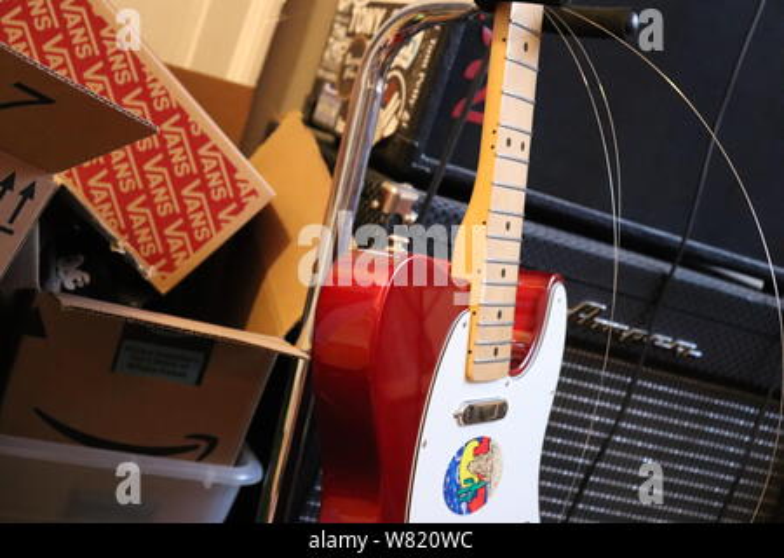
Find the real distance, not the image one, between the white pickguard at 500,431 and the guitar body at 427,393. [centimetres]
9.4 cm
